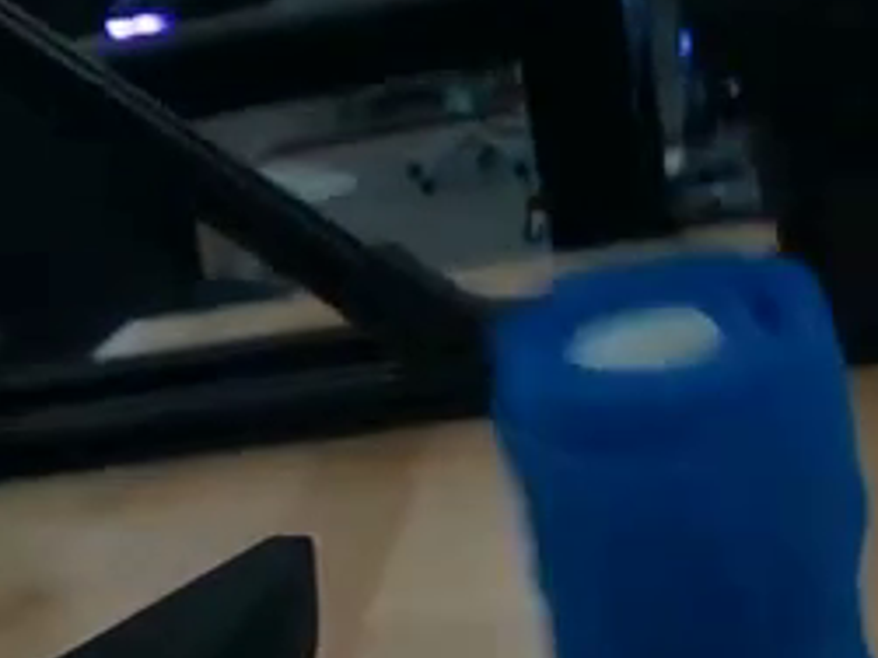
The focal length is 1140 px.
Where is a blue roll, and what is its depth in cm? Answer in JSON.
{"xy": [673, 372], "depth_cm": 14.0}
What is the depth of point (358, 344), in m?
0.436
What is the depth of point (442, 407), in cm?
40.1
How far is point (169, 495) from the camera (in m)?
0.392
